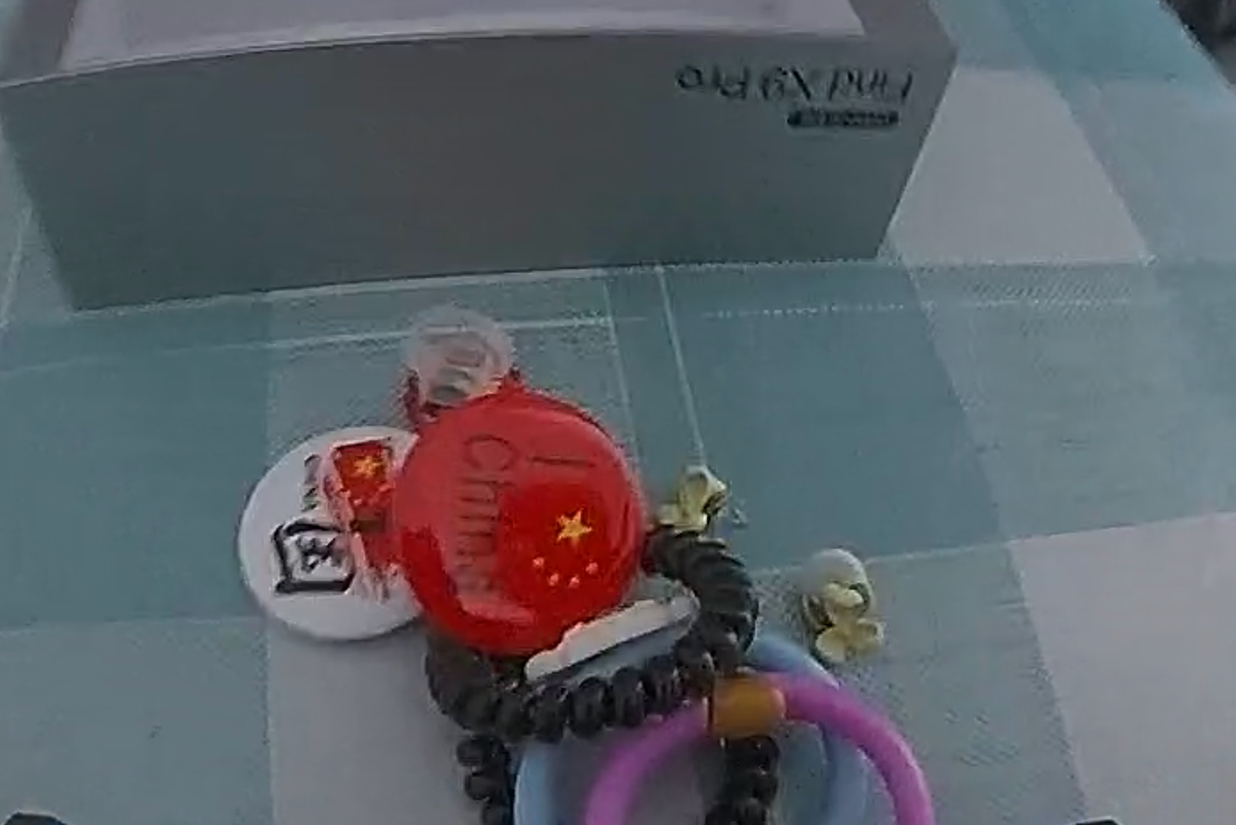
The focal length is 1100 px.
If the image were wrongly displayed as its mirror image, which way would one look from the red round badge at (517, 506) to find the white round badge at (309, 546), right or left? right
In an upside-down mirrored copy of this picture, flipped only top to bottom, which half holds the white round badge at (309, 546): left or right? left
